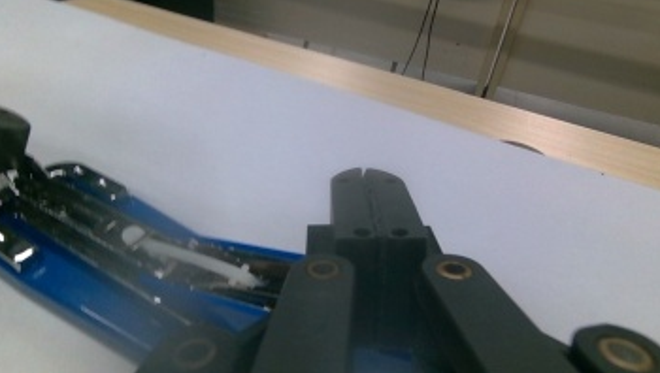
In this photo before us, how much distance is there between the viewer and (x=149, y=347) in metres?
0.139

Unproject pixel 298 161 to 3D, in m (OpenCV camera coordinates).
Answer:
(-0.018, -0.015, 0.240)

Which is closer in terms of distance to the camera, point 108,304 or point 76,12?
point 108,304

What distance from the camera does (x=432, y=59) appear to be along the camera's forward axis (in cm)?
137.1

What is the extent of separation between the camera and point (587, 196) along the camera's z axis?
232mm

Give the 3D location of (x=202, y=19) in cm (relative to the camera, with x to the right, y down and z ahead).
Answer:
(-37.9, -49.8, 120.5)

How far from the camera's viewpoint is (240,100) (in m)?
0.290

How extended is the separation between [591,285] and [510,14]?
1238mm

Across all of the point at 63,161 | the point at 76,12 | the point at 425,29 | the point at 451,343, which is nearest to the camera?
the point at 451,343

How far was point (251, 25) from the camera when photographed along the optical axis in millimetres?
1576

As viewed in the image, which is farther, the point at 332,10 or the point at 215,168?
the point at 332,10

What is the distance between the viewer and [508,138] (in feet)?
1.040

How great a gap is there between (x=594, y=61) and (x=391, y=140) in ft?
4.049

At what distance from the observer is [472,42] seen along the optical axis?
1294 mm

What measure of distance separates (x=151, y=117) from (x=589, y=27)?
129.6 centimetres

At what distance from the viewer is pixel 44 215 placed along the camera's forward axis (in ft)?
0.528

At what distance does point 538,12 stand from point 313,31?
2.410 feet

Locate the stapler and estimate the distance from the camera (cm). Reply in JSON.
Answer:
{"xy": [100, 264], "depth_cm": 14.9}
